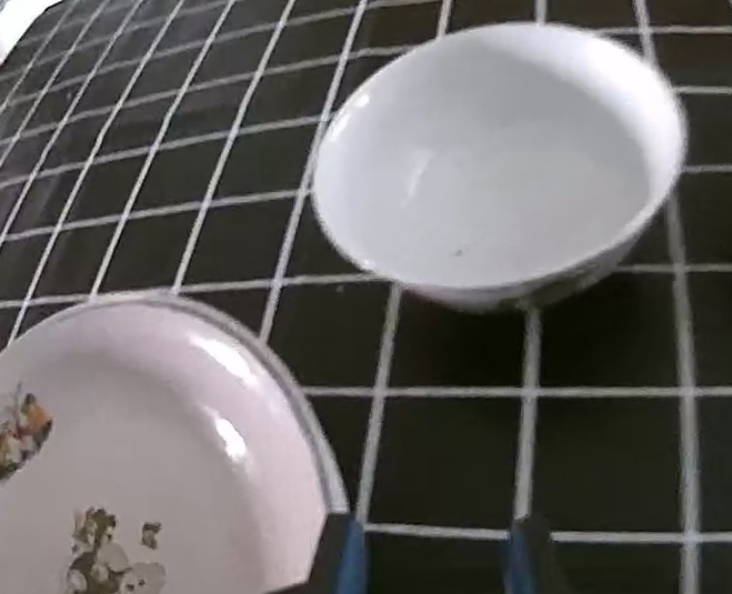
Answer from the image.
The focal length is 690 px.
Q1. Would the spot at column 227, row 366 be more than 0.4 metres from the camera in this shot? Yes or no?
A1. no

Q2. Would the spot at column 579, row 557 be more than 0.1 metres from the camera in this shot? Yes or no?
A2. yes

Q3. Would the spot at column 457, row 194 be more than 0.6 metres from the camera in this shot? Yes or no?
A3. no

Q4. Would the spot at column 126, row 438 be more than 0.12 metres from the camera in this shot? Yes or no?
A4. yes

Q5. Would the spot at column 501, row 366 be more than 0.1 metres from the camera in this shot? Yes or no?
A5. yes

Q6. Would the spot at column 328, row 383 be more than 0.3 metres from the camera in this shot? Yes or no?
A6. no

